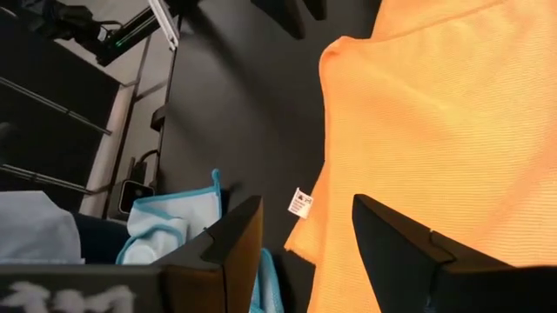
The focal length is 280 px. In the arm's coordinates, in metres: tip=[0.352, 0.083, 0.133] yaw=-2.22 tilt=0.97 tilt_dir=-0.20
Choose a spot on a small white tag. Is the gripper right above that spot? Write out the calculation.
Small white tag: pixel (300, 203)
Going straight down, the gripper lands at: (387, 253)
Offset right in the image ≈ -0.068 m
Offset up in the image ≈ 0.048 m
Image right, in the arm's axes = (cos(yaw), sin(yaw)) = (cos(-2.22), sin(-2.22)) = (-0.605, -0.797)
Image up, in the arm's axes = (-sin(yaw), cos(yaw)) = (0.797, -0.605)
Move = offset right × image right + offset up × image up = -0.068 × (-0.605, -0.797) + 0.048 × (0.797, -0.605) = (0.079, 0.025) m
New position = tip + move = (0.352, 0.083) + (0.079, 0.025) = (0.431, 0.108) m
Distance to move = √(0.079² + 0.025²) = 0.083 m
Lined up (within 0.02 m)? 0.083 ≥ 0.02, so no
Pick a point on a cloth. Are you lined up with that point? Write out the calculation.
Cloth: pixel (439, 94)
Going straight down, the gripper lands at: (387, 253)
Offset right in the image ≈ 0.064 m
Offset up in the image ≈ 0.121 m
Image right, in the arm's axes = (cos(yaw), sin(yaw)) = (cos(-2.22), sin(-2.22)) = (-0.605, -0.797)
Image up, in the arm's axes = (-sin(yaw), cos(yaw)) = (0.797, -0.605)
Move = offset right × image right + offset up × image up = 0.064 × (-0.605, -0.797) + 0.121 × (0.797, -0.605) = (0.058, -0.124) m
New position = tip + move = (0.352, 0.083) + (0.058, -0.124) = (0.410, -0.041) m
Distance to move = √(0.058² + (-0.124)²) = 0.137 m
Lined up (within 0.02 m)? 0.137 ≥ 0.02, so no
